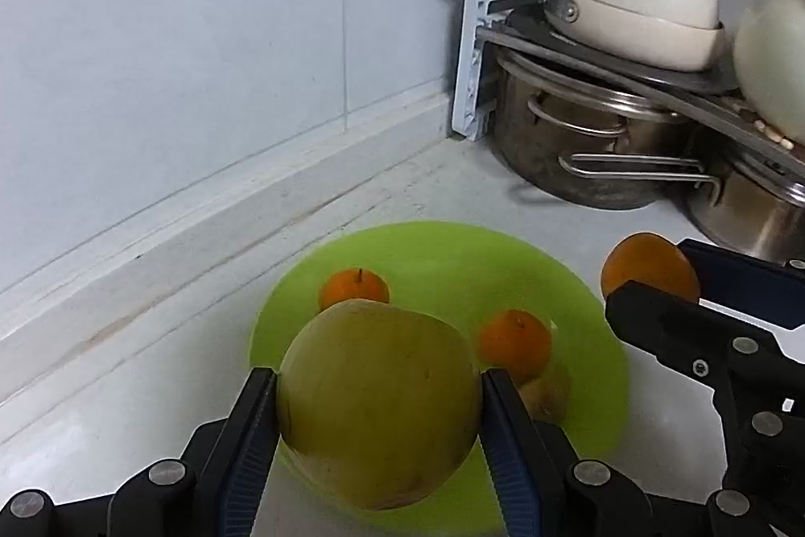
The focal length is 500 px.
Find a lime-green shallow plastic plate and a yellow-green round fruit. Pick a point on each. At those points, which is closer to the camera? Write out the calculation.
Lime-green shallow plastic plate: at (462, 274), depth ≈ 33.8 cm
Yellow-green round fruit: at (377, 387), depth ≈ 9.5 cm
Compare the depths: 9.5 < 33.8
Closer: yellow-green round fruit
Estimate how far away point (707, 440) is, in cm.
24.1
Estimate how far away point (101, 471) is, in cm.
22.5
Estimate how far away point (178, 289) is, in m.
0.330
